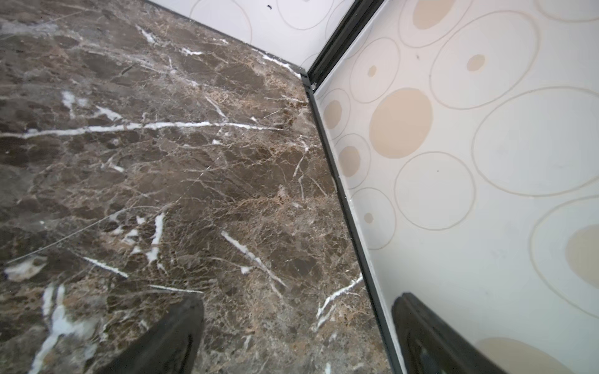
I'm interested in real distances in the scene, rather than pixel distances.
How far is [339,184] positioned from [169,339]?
0.335 metres

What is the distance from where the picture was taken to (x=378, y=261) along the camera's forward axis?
357mm

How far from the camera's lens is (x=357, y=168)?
1.310ft

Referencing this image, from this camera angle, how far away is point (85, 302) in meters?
0.142

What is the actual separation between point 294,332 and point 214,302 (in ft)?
0.277

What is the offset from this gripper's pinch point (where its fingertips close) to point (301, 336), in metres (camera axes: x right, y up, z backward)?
(0.003, -0.090, -0.114)

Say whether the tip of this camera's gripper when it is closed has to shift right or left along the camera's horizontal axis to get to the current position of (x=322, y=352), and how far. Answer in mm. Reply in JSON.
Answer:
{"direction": "right", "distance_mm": 24}

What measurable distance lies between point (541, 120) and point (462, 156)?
7.3 cm

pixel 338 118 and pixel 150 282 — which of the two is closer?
pixel 150 282

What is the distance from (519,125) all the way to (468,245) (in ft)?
0.458

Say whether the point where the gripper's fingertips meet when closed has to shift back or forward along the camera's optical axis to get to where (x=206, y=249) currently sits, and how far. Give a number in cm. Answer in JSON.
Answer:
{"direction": "forward", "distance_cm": 10.1}

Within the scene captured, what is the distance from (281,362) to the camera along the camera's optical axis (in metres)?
0.191

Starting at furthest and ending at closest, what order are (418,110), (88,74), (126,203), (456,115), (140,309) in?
(418,110), (456,115), (88,74), (126,203), (140,309)

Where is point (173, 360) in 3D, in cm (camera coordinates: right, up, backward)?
(-4.6, -6.0, -7.7)

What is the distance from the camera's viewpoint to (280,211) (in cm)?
25.8

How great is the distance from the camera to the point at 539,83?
218 millimetres

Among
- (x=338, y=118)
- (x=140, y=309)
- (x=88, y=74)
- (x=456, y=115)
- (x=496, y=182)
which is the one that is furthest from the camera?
(x=338, y=118)

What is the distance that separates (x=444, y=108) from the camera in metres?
0.288

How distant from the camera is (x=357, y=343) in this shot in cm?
23.9

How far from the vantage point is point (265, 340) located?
19.1 centimetres

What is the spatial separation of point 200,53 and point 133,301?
29.1 cm

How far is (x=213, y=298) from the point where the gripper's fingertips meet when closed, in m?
0.122

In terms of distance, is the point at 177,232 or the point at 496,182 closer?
the point at 177,232

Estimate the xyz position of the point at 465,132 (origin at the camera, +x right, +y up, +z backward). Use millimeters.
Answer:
(214, 63, -268)

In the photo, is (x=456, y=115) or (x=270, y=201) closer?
(x=270, y=201)

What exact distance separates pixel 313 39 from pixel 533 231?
438 mm

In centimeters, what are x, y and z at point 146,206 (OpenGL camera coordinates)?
(-13.4, -1.7, -18.4)
